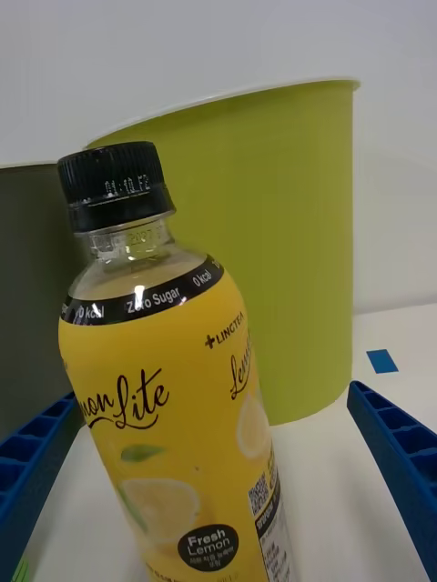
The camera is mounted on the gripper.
The estimated distance from the light green bin at (281, 245) to the yellow bottle at (164, 400) is 15.0 cm.
Weighing the yellow bottle at (164, 400) against the light green bin at (281, 245) for camera distance, the nearer is the yellow bottle.
The z-distance from the camera to the spot at (384, 215) is 38.8 cm.
The distance from the spot at (227, 360) to the spot at (384, 215) is 35.0 cm.
The spot at (234, 121) is at a depth of 18.9 cm.
The spot at (306, 131) and the spot at (227, 360) differ in depth, and the closer of them is the spot at (227, 360).
The spot at (378, 542) sits 18.3 cm from the camera.
